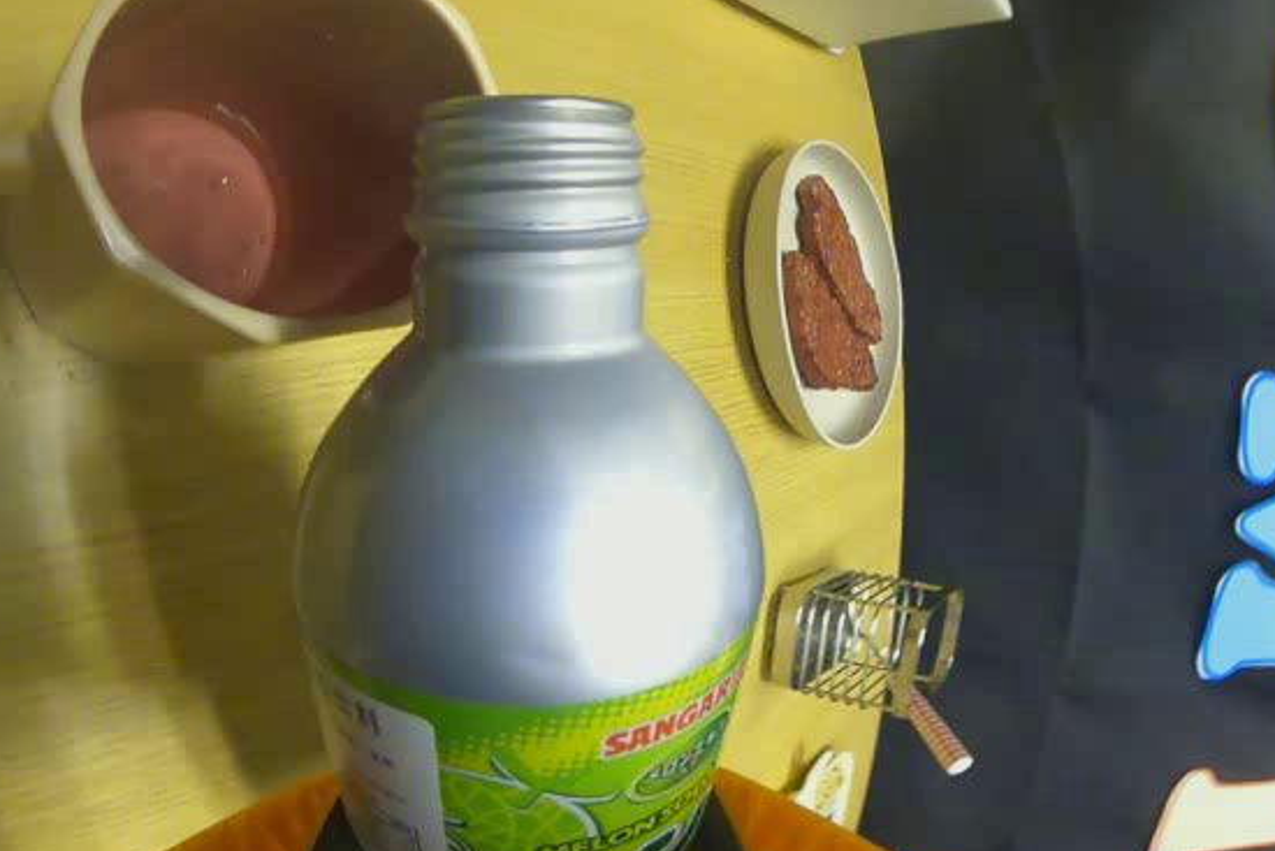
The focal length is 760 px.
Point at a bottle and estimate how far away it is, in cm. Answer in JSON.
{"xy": [525, 543], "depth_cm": 7.8}
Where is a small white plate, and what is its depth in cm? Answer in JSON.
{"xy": [833, 416], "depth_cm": 44.5}
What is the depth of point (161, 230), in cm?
19.2
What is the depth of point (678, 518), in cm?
8.4
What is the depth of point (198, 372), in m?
0.227
